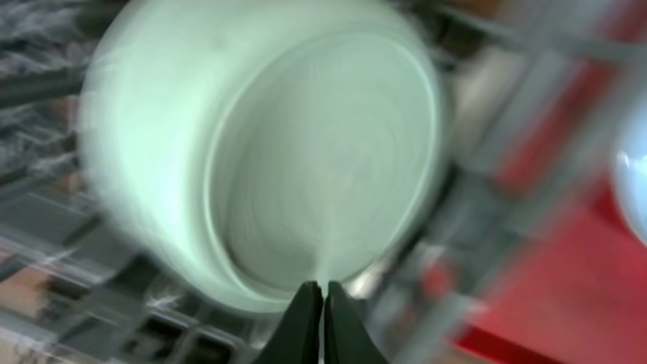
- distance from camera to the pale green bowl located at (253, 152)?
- The camera is separated from the pale green bowl located at (253, 152) by 11.2 centimeters.
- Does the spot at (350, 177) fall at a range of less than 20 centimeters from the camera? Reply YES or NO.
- YES
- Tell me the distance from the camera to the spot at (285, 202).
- The spot at (285, 202) appears at a camera distance of 12.3 centimeters.
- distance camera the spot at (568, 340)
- The depth of the spot at (568, 340) is 24.0 centimeters.
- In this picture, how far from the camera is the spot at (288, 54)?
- The camera sees the spot at (288, 54) at a depth of 10.3 centimeters.
